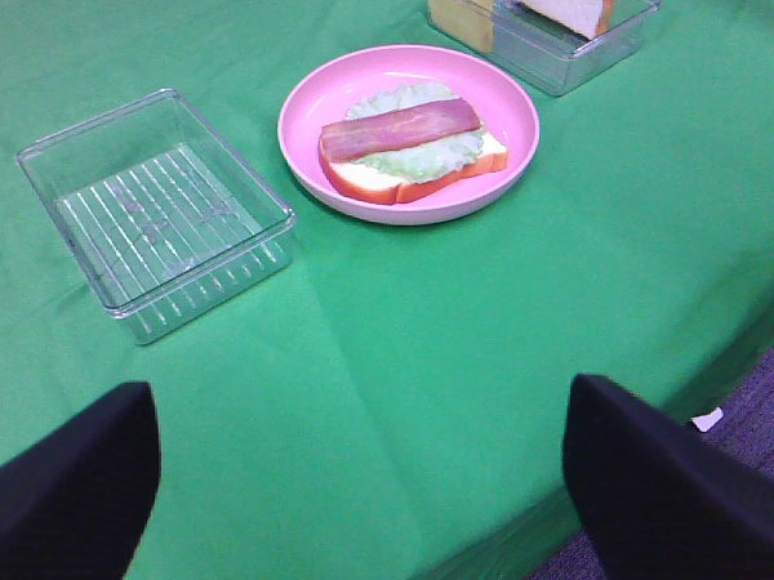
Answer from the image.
In the left-right direction, how far is the reddish-pink bacon strip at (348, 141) from the fingers? -> It comes to 0.2 centimetres to the left.
If the hand keeps moving straight where it points, how far until the fingertips are level with the reddish-pink bacon strip? -> Estimated 40.5 centimetres.
